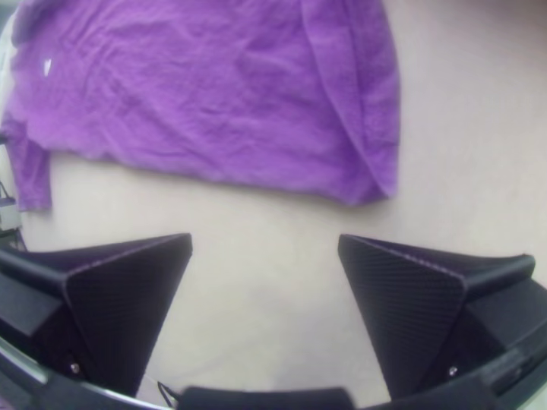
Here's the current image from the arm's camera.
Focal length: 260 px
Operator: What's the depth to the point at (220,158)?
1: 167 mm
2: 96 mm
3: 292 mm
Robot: 1
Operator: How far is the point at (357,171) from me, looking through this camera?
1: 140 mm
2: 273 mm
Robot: 1
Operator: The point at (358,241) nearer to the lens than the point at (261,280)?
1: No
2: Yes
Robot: 2
